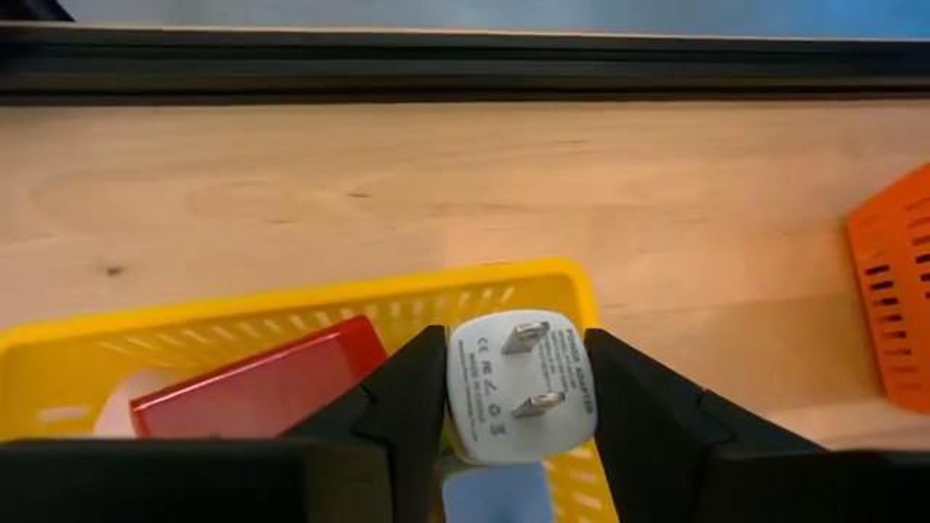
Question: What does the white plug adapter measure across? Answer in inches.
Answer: 1in.

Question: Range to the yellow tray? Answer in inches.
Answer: 5in.

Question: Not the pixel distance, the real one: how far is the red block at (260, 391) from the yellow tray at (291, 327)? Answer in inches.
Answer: 1in.

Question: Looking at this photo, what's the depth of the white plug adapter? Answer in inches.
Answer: 4in.

